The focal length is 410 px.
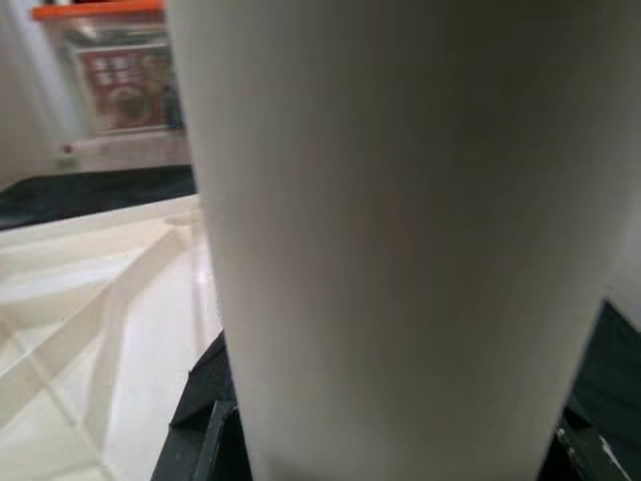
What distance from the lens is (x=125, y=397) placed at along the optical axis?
269 mm

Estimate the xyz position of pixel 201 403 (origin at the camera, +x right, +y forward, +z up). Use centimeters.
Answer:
(-2.0, 6.8, -2.8)

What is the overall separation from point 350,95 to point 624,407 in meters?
0.279

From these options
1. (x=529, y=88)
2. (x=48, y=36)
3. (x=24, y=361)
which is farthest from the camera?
(x=48, y=36)

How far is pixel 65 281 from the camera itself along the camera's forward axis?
1.304 ft

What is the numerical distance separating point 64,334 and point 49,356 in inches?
0.84

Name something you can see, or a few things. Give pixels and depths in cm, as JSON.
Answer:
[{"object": "white tube", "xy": [400, 241], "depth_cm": 4.4}]

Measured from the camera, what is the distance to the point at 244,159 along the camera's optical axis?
4.5 cm

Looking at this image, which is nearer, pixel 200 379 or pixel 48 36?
pixel 200 379

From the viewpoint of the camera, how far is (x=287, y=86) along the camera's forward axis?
40 mm

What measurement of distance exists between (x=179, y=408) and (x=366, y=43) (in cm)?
6.3

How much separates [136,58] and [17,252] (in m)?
0.589

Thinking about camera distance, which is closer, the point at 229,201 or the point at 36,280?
the point at 229,201

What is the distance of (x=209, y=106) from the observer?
0.045 meters

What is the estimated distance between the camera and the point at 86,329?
1.073ft

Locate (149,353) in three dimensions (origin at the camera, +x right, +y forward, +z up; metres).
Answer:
(-0.129, 0.303, -0.087)

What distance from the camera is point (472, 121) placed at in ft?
0.127

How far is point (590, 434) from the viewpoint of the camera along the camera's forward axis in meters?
0.063
